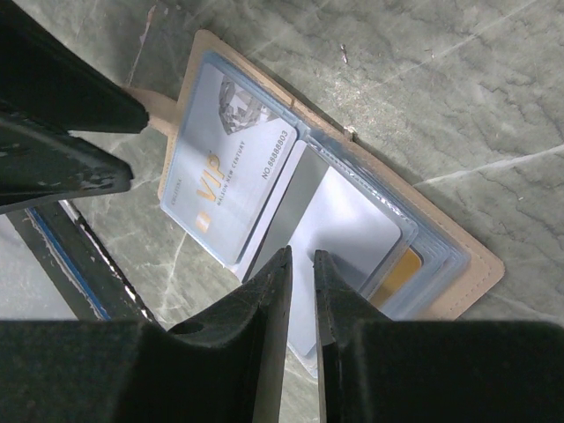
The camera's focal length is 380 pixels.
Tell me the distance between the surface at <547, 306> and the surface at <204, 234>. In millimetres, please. Straight line: 158 millimetres.
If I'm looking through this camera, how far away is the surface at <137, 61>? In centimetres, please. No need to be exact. Estimated at 21 centimetres.
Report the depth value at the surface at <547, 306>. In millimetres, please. About 121 millimetres.
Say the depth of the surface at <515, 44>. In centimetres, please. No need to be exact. Its depth is about 10 centimetres.
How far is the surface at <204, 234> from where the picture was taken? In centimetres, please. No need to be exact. About 21 centimetres.
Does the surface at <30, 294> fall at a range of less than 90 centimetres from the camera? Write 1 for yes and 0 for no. 1
